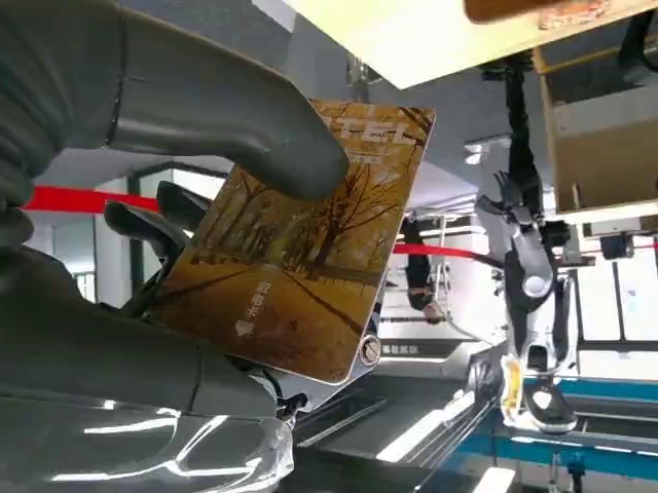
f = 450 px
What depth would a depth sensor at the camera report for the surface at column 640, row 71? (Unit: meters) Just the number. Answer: 0.9
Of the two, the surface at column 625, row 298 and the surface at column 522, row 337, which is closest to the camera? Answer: surface at column 522, row 337
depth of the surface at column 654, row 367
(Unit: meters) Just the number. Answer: 7.0
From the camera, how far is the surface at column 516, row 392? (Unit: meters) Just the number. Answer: 2.0
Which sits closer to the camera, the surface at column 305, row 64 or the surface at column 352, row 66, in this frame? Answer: surface at column 305, row 64
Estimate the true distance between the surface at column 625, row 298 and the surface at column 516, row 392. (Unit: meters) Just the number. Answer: 6.8
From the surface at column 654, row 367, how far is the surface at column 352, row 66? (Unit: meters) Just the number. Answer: 7.7
